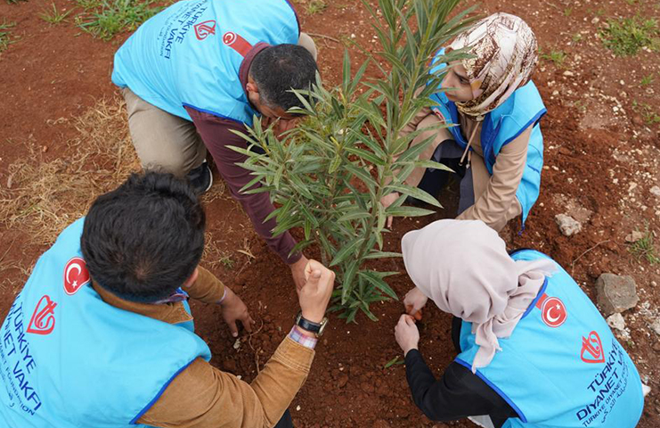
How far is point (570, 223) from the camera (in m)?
2.543
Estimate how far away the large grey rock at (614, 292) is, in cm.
230.5
